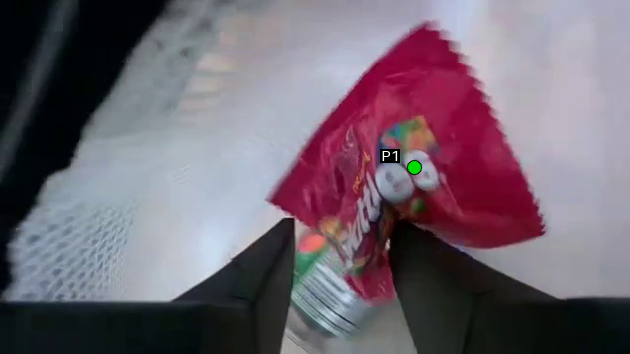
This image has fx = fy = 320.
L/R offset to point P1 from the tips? Right 18 mm
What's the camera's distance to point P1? Approx. 91 mm
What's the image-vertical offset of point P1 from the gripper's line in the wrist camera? Up 27 mm
